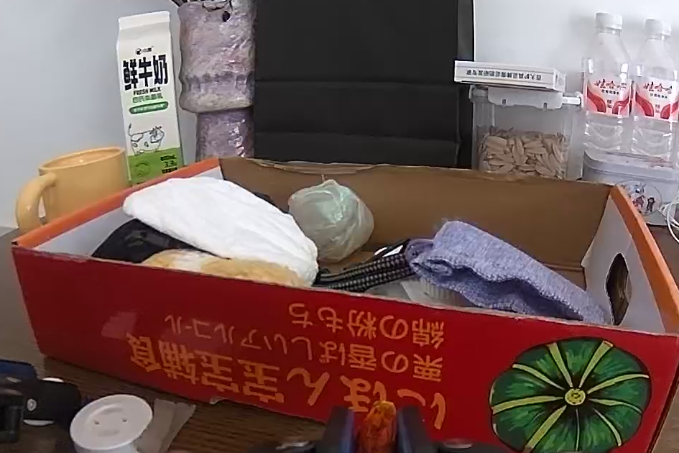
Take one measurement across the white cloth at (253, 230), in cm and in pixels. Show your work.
Real size ~ 10.5 cm
Edge pixels: (154, 184), (318, 260)
Size in the image = sqrt((318 - 154)**2 + (260 - 184)**2) = 181 px
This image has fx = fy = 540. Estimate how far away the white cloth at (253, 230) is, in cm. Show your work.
Distance from the camera = focal length * real size / size in the image = 540 * 10.5 / 181 = 31.3 cm
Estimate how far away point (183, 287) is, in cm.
21.3
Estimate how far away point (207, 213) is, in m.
0.285
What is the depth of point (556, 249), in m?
0.389
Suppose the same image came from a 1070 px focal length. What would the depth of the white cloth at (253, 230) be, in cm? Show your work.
Distance from the camera = focal length * real size / size in the image = 1070 * 10.5 / 181 = 62.1 cm
